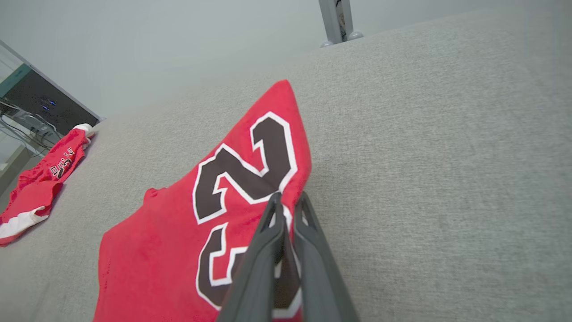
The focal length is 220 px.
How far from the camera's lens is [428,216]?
0.136m

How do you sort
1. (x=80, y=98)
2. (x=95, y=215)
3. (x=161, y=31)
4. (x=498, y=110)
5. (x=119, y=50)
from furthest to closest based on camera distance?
(x=80, y=98) → (x=119, y=50) → (x=161, y=31) → (x=95, y=215) → (x=498, y=110)

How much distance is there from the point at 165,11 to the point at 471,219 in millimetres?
732

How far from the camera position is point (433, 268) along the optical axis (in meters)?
0.121

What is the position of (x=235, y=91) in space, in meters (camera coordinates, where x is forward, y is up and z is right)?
(0.320, 0.126, -0.073)

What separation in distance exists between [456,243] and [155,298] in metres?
0.194

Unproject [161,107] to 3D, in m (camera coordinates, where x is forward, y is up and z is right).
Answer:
(0.405, 0.132, -0.230)

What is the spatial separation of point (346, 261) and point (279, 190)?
0.077 meters

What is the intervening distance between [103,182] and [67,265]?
0.116 m

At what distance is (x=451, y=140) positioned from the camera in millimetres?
158

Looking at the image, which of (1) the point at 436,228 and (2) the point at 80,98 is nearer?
(1) the point at 436,228

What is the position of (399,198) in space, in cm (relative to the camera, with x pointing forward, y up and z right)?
(14.7, -1.4, 7.6)

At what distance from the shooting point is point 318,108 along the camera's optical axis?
8.89 inches

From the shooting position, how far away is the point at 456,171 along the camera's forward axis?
14.4cm

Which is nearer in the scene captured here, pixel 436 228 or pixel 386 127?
pixel 436 228

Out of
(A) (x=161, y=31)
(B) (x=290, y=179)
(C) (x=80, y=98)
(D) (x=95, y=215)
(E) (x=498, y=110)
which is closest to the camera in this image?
(B) (x=290, y=179)

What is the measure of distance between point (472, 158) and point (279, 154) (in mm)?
138

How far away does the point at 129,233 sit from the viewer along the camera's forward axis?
0.576ft

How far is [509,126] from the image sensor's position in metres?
0.149

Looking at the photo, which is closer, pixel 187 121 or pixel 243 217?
pixel 243 217

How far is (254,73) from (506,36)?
0.298 m

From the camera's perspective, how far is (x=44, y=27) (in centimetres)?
59.6

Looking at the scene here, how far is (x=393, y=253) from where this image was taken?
0.131m
